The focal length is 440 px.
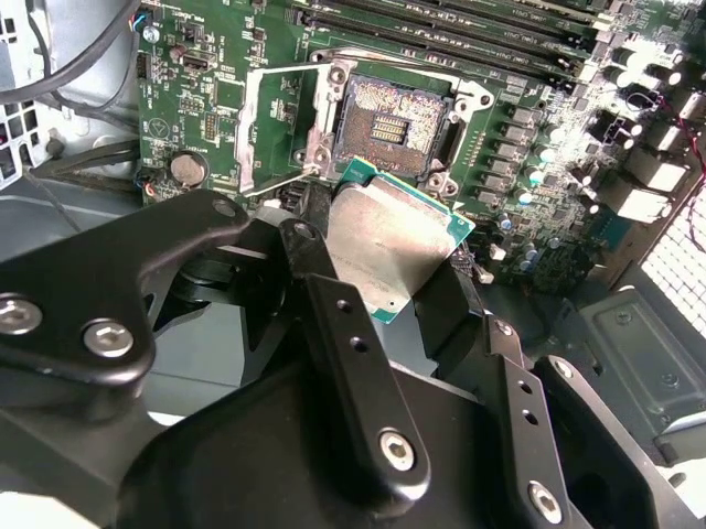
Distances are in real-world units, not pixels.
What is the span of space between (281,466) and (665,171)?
261 millimetres

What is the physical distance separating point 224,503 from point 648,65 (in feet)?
0.915

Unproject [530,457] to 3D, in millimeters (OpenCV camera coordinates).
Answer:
(31, 34, 75)

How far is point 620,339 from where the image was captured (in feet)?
0.780

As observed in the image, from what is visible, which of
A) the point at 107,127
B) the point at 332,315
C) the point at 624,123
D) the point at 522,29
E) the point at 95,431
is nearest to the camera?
the point at 95,431

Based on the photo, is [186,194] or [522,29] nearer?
[186,194]

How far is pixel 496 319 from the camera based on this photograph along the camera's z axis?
4.76 inches

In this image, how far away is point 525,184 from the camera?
0.885 feet

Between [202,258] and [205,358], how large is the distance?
0.439 feet

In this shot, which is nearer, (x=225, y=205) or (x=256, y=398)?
(x=256, y=398)

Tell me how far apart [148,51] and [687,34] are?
280 millimetres

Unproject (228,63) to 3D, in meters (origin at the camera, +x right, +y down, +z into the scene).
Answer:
(-0.066, -0.107, 0.234)

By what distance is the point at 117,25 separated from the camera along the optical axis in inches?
7.63

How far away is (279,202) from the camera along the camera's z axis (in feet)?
0.868

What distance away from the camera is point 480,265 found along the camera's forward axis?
29.7 centimetres

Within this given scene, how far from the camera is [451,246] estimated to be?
14.0 cm

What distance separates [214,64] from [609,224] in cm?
25.9

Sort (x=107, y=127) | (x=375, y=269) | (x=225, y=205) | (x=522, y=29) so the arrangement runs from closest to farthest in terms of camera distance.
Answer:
(x=225, y=205) → (x=375, y=269) → (x=522, y=29) → (x=107, y=127)

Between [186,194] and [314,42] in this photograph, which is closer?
[186,194]

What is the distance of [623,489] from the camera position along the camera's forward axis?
0.086 metres

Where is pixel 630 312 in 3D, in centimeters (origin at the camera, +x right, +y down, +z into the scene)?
(15.8, 2.8, 24.4)

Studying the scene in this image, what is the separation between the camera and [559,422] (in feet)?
0.335

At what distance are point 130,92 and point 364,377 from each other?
25.7 cm
